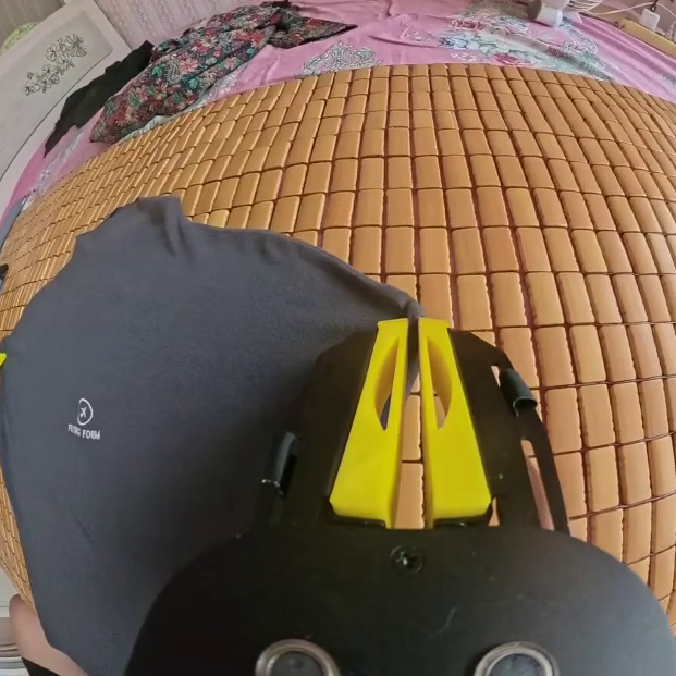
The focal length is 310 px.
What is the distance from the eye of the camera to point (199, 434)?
18.9cm

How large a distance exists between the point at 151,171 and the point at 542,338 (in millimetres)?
450

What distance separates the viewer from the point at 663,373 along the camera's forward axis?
11.7 centimetres

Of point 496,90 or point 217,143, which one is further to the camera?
point 217,143

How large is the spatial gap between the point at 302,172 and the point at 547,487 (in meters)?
0.264

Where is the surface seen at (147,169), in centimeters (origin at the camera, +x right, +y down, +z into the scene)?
(-26.1, -20.9, 33.0)

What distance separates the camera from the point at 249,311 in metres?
0.204

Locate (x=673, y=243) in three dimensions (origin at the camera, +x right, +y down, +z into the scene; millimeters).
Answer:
(253, -72, 131)

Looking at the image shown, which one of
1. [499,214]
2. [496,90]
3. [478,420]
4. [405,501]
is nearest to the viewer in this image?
[478,420]

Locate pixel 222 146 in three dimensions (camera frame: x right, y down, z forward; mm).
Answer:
(-137, -204, 291)

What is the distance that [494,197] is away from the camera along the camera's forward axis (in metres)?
0.184

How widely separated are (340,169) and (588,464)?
270 mm

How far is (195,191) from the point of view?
0.272m

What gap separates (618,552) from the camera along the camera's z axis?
9.8 centimetres

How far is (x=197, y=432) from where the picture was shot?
190 mm

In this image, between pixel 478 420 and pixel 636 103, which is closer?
pixel 478 420

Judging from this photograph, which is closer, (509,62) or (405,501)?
(405,501)

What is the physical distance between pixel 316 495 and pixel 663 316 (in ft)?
0.757

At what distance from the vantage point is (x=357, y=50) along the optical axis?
0.313 meters

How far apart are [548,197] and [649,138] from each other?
19.0cm

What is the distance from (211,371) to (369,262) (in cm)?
12.6

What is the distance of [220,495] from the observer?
17.3 cm

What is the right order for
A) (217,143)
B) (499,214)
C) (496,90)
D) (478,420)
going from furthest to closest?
(217,143)
(496,90)
(499,214)
(478,420)
